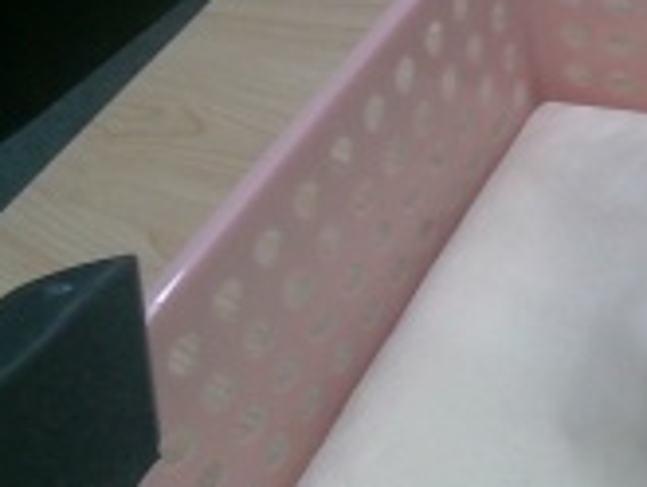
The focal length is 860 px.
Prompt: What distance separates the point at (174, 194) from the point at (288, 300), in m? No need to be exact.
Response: ~0.13 meters.

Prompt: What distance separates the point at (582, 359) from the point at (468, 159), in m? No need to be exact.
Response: ~0.08 meters.

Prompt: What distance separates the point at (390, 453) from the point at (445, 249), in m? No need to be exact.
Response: ~0.06 meters.

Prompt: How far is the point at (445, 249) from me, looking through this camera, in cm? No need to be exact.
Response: ~24 centimeters.

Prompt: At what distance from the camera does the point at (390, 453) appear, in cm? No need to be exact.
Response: ~22 centimeters.

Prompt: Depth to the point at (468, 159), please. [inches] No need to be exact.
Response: ~10 inches.

